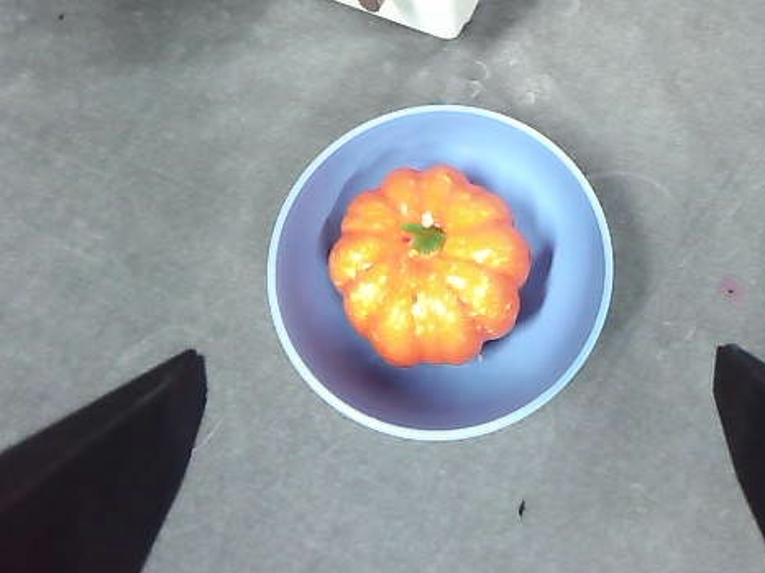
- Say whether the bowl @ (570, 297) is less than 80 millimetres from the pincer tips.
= No.
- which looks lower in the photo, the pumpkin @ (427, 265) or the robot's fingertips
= The robot's fingertips.
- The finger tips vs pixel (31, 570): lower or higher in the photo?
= Higher.
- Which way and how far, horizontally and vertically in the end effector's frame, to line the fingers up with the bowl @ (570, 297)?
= Right by 46 millimetres; down by 82 millimetres.
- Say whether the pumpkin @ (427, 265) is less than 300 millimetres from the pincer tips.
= Yes.
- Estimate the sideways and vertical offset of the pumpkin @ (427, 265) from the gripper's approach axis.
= Left by 13 millimetres; down by 57 millimetres.
